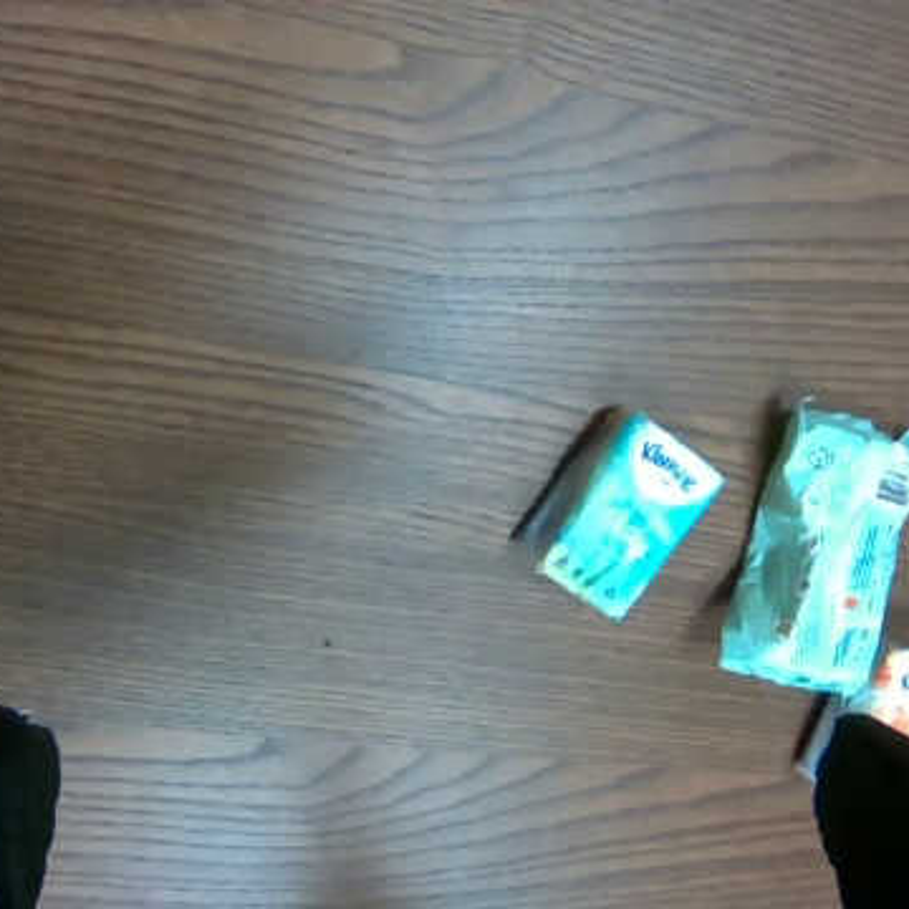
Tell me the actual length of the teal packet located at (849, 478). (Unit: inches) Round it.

5

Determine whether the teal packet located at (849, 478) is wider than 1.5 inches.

Yes

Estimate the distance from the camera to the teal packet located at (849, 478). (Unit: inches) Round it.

13

